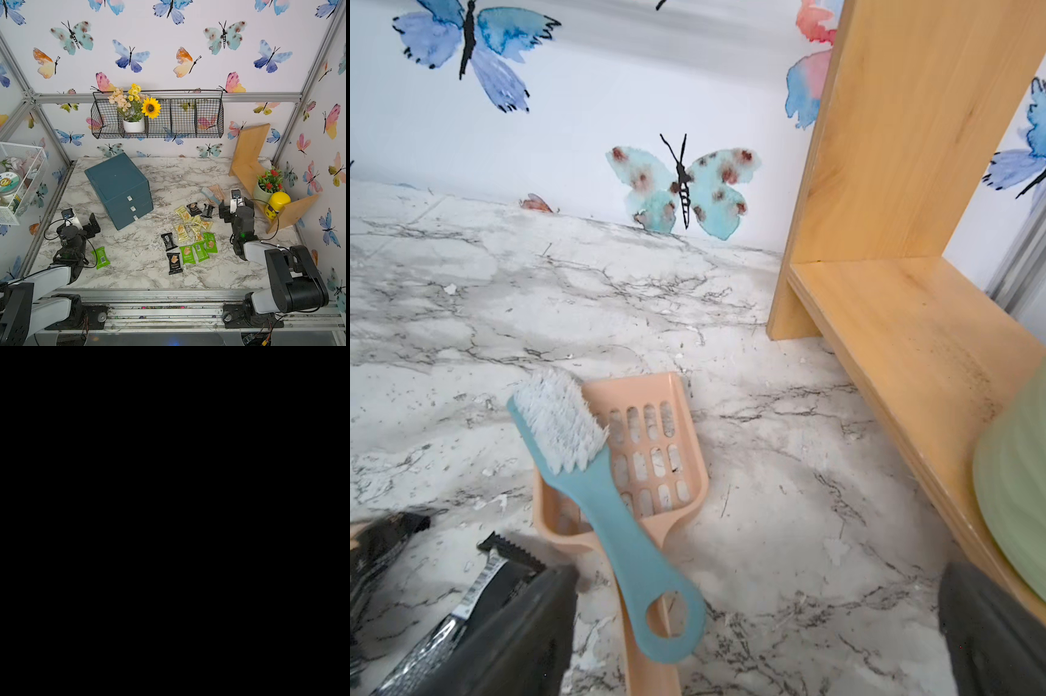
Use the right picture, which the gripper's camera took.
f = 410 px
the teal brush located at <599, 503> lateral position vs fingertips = 76 millimeters to the left
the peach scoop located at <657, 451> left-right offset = 60 millimeters to the left
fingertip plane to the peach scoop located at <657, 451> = 145 millimeters
